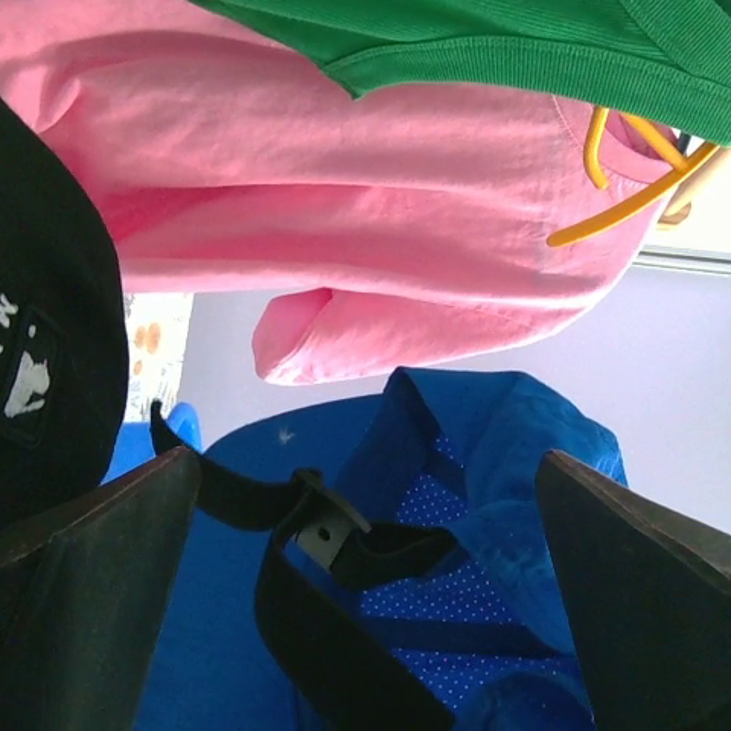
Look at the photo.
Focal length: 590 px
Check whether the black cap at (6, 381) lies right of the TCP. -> No
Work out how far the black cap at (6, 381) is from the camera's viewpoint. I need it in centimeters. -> About 13.1 cm
